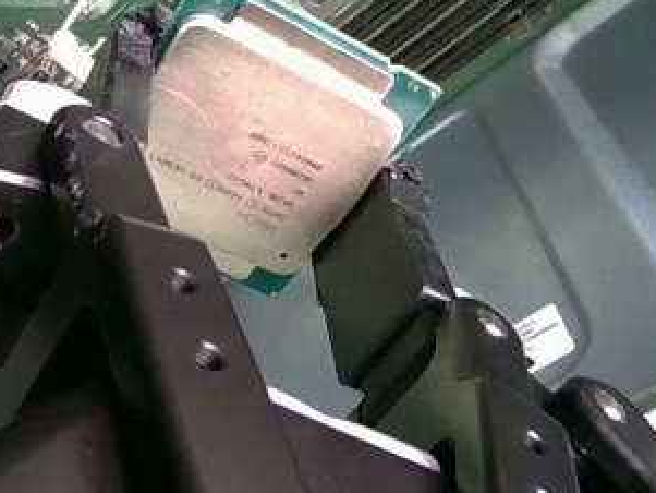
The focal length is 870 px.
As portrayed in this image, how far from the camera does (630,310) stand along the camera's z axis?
211 mm

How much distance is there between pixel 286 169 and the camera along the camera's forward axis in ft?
0.49

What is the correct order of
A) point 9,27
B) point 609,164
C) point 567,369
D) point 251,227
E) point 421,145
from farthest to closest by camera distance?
point 421,145
point 9,27
point 609,164
point 567,369
point 251,227

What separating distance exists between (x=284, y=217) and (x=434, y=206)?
13.2 cm

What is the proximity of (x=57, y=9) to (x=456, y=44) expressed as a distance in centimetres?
13.1

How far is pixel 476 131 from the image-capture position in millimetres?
287

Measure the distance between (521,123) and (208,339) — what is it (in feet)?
0.69

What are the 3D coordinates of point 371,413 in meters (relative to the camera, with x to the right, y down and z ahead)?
(0.006, 0.024, 0.128)

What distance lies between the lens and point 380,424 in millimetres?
123

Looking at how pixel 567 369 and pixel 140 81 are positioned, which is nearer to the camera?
pixel 140 81

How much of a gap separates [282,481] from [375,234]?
0.255 feet

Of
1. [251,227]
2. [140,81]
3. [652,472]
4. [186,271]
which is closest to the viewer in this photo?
[186,271]

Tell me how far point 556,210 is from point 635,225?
2.4cm

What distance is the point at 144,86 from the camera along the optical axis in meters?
0.13

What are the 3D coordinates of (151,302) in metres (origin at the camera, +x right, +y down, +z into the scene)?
(-0.017, 0.005, 0.083)

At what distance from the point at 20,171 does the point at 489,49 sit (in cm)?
21.5

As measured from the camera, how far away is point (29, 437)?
0.234 ft

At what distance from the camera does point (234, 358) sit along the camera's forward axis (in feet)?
0.27

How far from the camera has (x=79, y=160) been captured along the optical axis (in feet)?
0.34

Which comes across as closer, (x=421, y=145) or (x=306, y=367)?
(x=306, y=367)

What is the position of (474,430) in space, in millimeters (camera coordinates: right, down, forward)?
(16, 21, 102)

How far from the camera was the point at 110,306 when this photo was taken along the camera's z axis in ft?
0.28

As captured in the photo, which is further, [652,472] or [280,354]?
[280,354]
